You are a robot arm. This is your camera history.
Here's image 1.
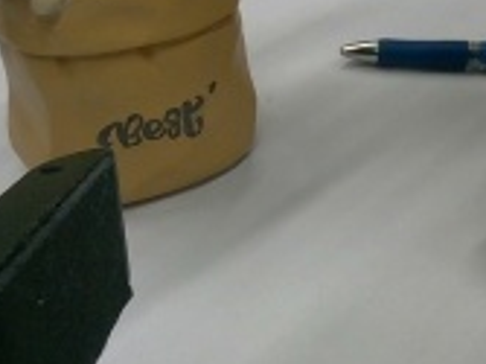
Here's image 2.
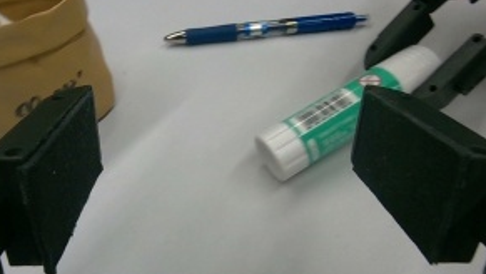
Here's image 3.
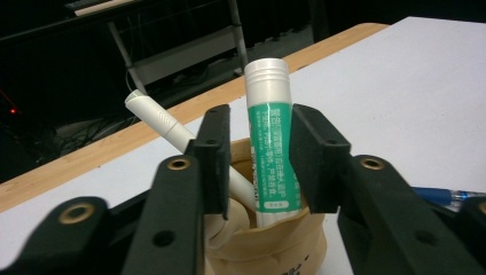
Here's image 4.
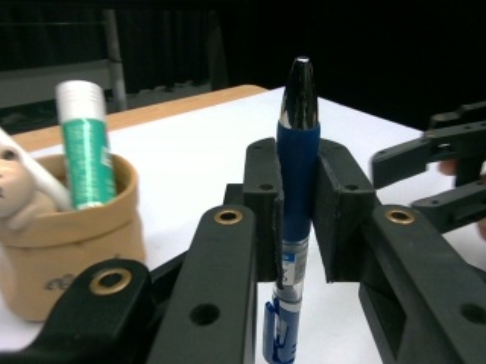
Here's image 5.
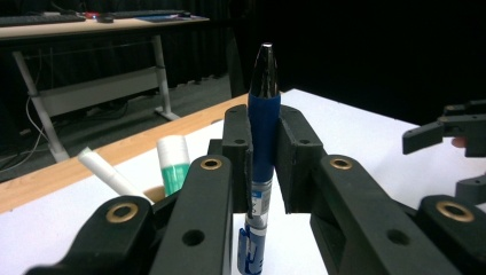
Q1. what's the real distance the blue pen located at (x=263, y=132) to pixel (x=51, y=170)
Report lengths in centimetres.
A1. It comes to 41.9 centimetres.

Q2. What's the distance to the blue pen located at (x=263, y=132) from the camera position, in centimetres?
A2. The camera is 10.0 centimetres from the blue pen located at (x=263, y=132).

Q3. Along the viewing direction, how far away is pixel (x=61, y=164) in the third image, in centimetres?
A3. Around 34.5 centimetres.

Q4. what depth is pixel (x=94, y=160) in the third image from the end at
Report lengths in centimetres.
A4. 33.6 centimetres from the camera.

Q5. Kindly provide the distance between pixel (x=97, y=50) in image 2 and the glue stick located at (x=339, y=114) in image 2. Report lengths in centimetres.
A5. I get 13.6 centimetres.

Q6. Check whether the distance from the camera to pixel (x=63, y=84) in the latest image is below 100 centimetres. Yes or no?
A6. no

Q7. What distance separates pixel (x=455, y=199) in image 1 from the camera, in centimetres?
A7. Pixel (x=455, y=199) in image 1 sits about 21.0 centimetres away.

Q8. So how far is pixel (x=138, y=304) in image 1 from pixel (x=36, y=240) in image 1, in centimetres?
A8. About 12.5 centimetres.

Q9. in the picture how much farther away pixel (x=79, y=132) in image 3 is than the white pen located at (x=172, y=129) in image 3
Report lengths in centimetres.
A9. Roughly 159.6 centimetres farther from the camera.

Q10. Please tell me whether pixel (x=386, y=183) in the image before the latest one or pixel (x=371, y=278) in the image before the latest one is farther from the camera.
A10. Pixel (x=386, y=183) in the image before the latest one is the more distant one.

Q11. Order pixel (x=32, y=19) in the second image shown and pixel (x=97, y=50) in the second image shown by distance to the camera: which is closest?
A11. Pixel (x=32, y=19) in the second image shown is closer.

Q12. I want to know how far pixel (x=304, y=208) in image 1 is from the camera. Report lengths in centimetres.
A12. Pixel (x=304, y=208) in image 1 sits about 21.4 centimetres away.

